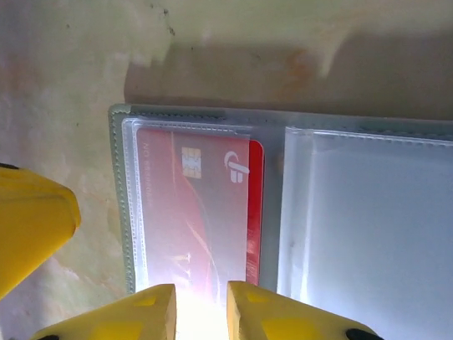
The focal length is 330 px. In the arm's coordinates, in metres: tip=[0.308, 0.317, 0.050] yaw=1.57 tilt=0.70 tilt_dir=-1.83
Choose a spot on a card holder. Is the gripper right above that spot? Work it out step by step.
Card holder: at (193, 203)
Spot straight below the gripper: (249, 258)
Offset right in the image ≈ -0.024 m
Offset up in the image ≈ 0.016 m
Image right, in the arm's axes = (cos(yaw), sin(yaw)) = (cos(1.57), sin(1.57)) = (0.001, 1.000)
Image up, in the arm's axes = (-sin(yaw), cos(yaw)) = (-1.000, 0.001)
Move = offset right × image right + offset up × image up = -0.024 × (0.001, 1.000) + 0.016 × (-1.000, 0.001) = (-0.016, -0.024) m
New position = tip + move = (0.308, 0.317) + (-0.016, -0.024) = (0.292, 0.293) m
Distance to move = √((-0.016)² + (-0.024)²) = 0.029 m
Lined up (within 0.02 m)? 0.029 ≥ 0.02, so no
